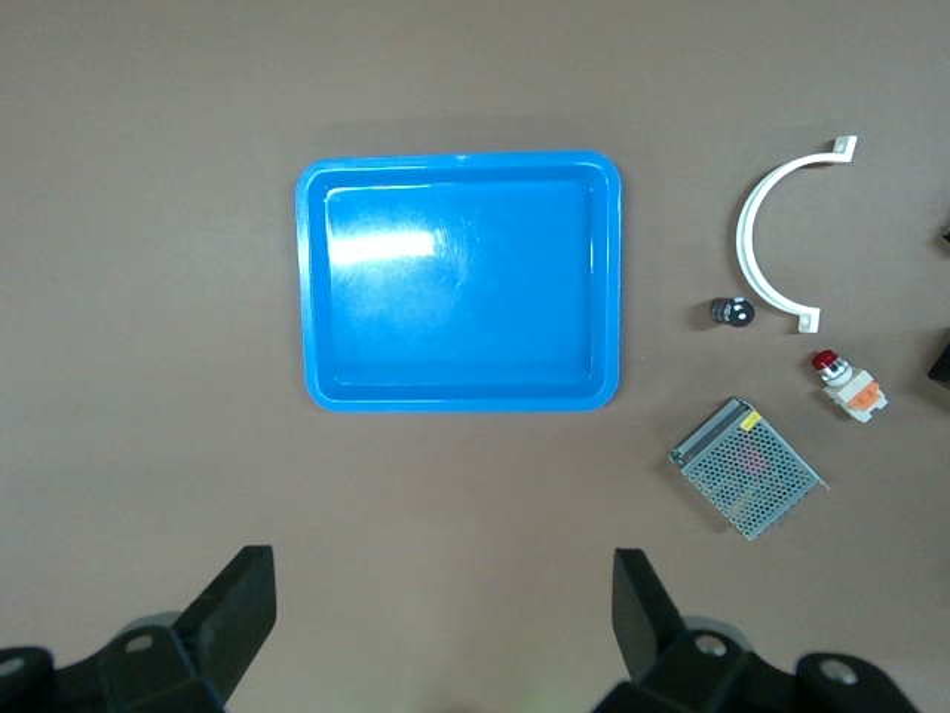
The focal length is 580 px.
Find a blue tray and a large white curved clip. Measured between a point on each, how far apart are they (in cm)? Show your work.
Blue tray: at (460, 275), depth ≈ 62.2 cm
Large white curved clip: at (842, 152), depth ≈ 57.2 cm
Offset in the image plane ≈ 40.1 cm
Depth offset = 62.2 − 57.2 = 5.0 cm
Total distance = √(offset in the image plane² + depth offset²) = √(40.1² + 5.0²) = 40.4 cm
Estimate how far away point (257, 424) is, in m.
0.655
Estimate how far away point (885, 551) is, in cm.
64.1
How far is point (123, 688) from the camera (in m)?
0.090
